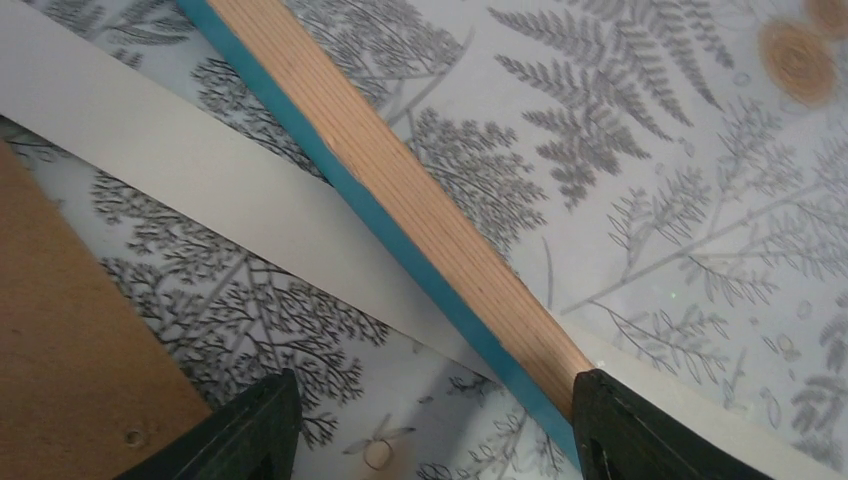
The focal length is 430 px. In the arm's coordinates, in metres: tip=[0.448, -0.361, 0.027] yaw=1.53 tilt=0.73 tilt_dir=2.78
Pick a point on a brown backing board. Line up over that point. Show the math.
Brown backing board: at (375, 157)
Going straight down, the gripper lands at: (417, 389)
Error right in the image ~ -0.013 m
Error up in the image ~ 0.057 m
Image right, in the arm's axes = (cos(yaw), sin(yaw)) = (cos(1.53), sin(1.53)) = (0.041, 0.999)
Image up, in the arm's axes = (-sin(yaw), cos(yaw)) = (-0.999, 0.041)
Move = error right * image right + error up * image up = -0.013 * (0.041, 0.999) + 0.057 * (-0.999, 0.041) = (-0.057, -0.011) m
Goal = tip + move = (0.448, -0.361) + (-0.057, -0.011) = (0.391, -0.372) m
Distance to move = sqrt((-0.057)**2 + (-0.011)**2) = 0.058 m
Lined up already (within 0.02 m)? 0.058 >= 0.02, so no
